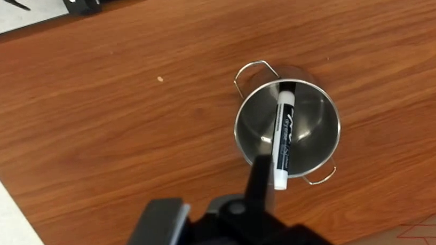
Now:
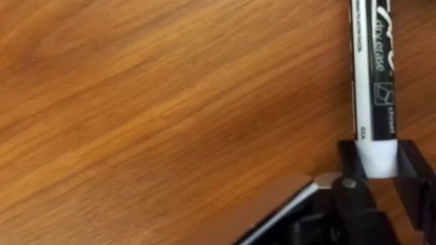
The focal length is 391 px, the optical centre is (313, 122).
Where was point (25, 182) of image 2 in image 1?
[58, 207]
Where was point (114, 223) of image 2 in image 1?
[101, 228]
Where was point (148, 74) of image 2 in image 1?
[131, 170]
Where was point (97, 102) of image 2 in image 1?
[104, 178]
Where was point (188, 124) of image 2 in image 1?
[147, 192]
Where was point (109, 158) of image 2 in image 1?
[105, 201]
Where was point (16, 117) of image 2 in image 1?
[60, 179]
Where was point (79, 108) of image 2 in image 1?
[94, 179]
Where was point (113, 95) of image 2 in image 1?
[112, 176]
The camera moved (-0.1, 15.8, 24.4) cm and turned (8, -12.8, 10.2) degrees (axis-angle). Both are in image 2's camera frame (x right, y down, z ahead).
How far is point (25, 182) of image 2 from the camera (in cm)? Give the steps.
Same point in image 1: (58, 207)
Lens distortion: small
With the camera's turn undone = (58, 207) rotated by (-8, 12.8, -10.2) degrees = (181, 288)
Shift in x = 181 - 25 = 156 px
Pixels from centre = 181 - 313 = -132 px
Depth = (focal length * move right - pixels from centre * move ahead) / shift = (391 * (-0.1) - (-132) * 24.4) / 156 = (-39.1 - (-3220.8)) / 156 = 3181.7 / 156 = 20.4 cm
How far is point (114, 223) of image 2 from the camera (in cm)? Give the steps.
Same point in image 1: (101, 228)
Lens distortion: small
With the camera's turn undone = (101, 228) rotated by (-8, 12.8, -10.2) degrees = (220, 305)
Shift in x = 220 - 114 = 106 px
Pixels from centre = 220 - 313 = -93 px
Depth = (focal length * move right - pixels from centre * move ahead) / shift = (391 * (-0.1) - (-93) * 24.4) / 106 = (-39.1 - (-2269.2)) / 106 = 2230.1 / 106 = 21.0 cm
